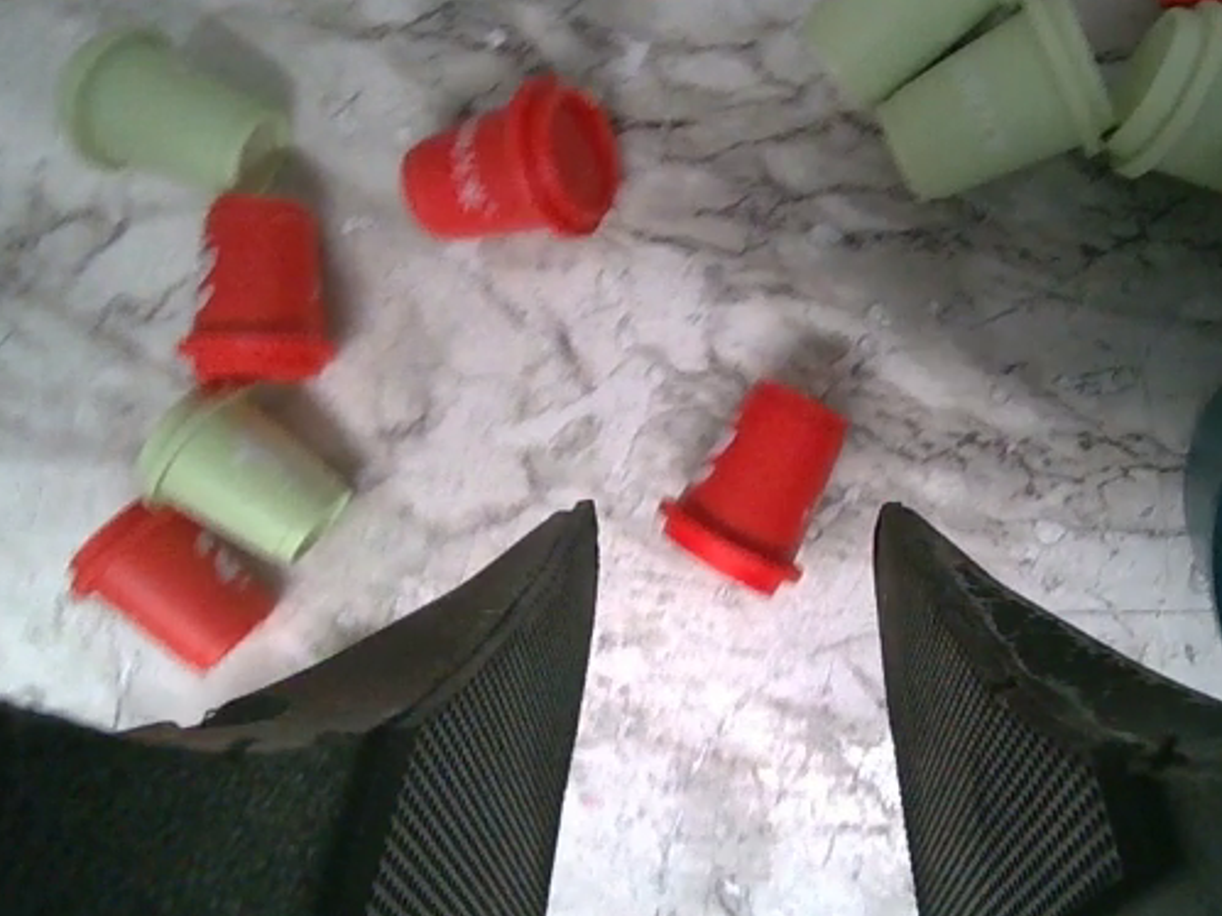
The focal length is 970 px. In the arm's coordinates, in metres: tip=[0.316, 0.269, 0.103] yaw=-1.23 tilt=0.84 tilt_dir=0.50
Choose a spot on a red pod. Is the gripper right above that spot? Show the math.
Red pod: pixel (740, 518)
Where the gripper would land: (774, 486)
Offset right in the picture ≈ -0.007 m
Offset up in the picture ≈ -0.006 m
Picture right, in the arm's axes = (cos(yaw), sin(yaw)) = (cos(-1.23), sin(-1.23)) = (0.334, -0.942)
Picture up, in the arm's axes = (-sin(yaw), cos(yaw)) = (0.942, 0.334)
Move = offset right × picture right + offset up × picture up = -0.007 × (0.334, -0.942) + (-0.006) × (0.942, 0.334) = (-0.008, 0.005) m
Goal = tip + move = (0.316, 0.269) + (-0.008, 0.005) = (0.308, 0.274) m
Length of the move = √((-0.008)² + 0.005²) = 0.009 m
Lined up (within 0.02 m)? 0.009 < 0.02, so yes
